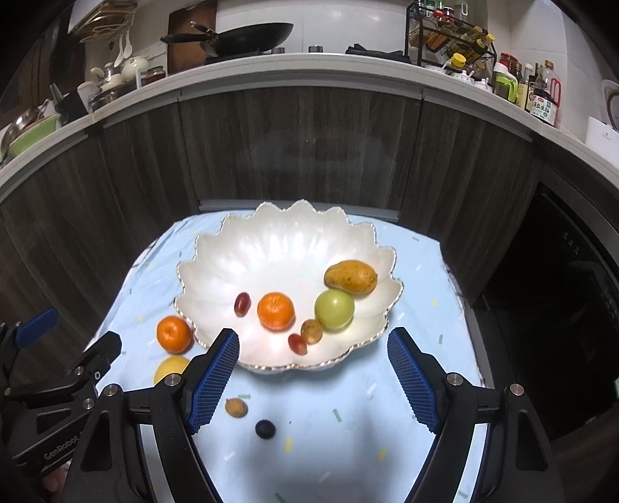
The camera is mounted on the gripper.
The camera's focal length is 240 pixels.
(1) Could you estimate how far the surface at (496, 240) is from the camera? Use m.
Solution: approx. 0.610 m
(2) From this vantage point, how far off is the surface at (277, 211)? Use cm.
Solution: approx. 39.1 cm
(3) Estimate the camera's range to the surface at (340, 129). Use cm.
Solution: approx. 47.9 cm
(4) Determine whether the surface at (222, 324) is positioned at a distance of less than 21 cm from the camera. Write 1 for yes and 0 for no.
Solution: 0
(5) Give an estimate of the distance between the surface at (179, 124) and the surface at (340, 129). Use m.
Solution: approx. 0.420 m
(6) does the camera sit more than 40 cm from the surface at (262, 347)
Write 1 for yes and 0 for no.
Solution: 0
